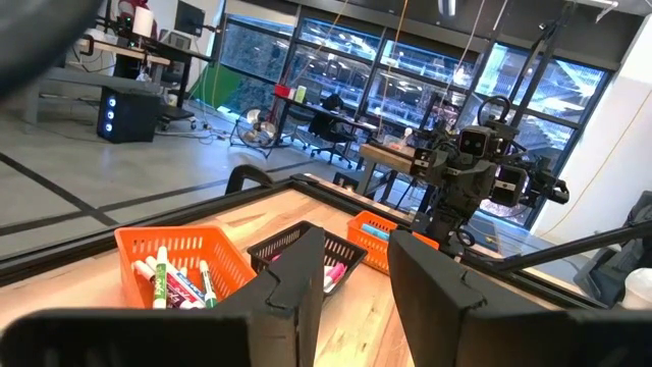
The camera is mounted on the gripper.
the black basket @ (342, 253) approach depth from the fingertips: 13.1 in
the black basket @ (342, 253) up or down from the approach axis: down
